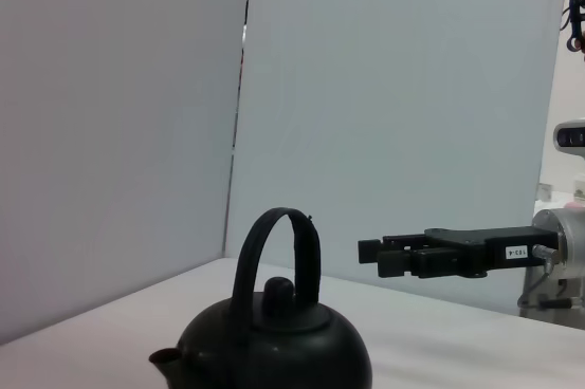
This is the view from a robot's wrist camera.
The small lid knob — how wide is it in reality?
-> 2.0cm
